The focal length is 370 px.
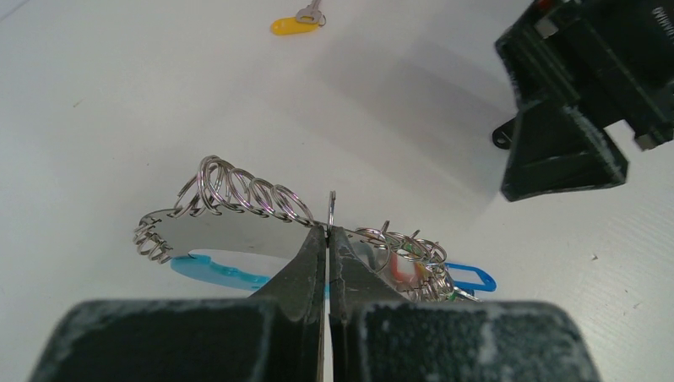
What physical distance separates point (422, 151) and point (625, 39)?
0.497ft

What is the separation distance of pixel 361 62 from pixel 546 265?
0.230 m

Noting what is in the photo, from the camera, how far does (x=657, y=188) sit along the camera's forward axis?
276mm

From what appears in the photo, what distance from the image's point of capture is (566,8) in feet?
0.554

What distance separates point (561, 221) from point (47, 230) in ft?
1.350

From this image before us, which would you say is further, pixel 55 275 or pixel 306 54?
pixel 306 54

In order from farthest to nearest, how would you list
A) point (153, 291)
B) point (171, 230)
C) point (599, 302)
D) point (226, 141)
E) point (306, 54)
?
point (306, 54)
point (226, 141)
point (153, 291)
point (599, 302)
point (171, 230)

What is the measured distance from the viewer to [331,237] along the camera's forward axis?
0.427 ft

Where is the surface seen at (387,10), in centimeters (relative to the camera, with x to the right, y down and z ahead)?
(5.0, -18.1, 36.5)

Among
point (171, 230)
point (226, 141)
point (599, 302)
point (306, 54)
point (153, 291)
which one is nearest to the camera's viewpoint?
point (171, 230)

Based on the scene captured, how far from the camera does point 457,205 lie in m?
0.282

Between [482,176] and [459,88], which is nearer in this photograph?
[482,176]

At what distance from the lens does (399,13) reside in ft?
1.189

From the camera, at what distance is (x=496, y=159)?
0.294m

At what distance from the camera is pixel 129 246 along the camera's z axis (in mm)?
290

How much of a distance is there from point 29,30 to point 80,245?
275 mm

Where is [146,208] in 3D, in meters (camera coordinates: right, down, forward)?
(-0.159, 0.014, 0.301)

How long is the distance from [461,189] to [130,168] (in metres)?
0.282

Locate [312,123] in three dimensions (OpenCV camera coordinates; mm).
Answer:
(-21, -59, 321)

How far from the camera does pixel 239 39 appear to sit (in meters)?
0.366

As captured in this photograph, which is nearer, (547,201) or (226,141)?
(547,201)

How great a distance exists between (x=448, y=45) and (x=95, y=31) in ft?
1.207

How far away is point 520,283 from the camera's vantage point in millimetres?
256
